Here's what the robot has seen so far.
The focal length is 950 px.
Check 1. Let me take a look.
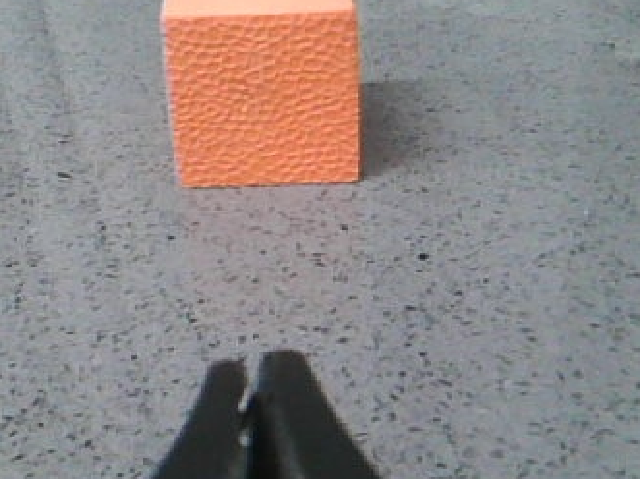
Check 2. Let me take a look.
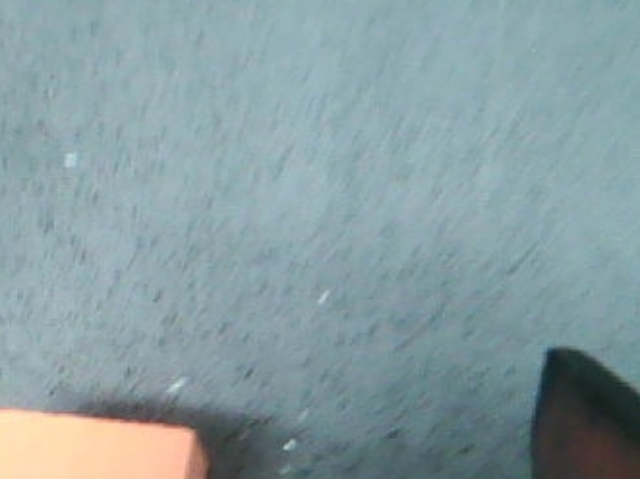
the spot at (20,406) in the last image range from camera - 13 inches.
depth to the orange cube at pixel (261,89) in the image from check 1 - 11 inches.
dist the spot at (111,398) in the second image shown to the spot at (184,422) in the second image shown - 1 inch.
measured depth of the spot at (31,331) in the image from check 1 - 10 inches.
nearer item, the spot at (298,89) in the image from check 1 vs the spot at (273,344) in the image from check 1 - The spot at (273,344) in the image from check 1.
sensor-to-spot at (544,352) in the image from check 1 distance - 9 inches.
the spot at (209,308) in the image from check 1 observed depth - 10 inches.
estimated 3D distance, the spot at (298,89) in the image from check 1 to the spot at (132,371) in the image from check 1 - 4 inches.
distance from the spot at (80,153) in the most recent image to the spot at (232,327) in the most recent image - 4 inches.
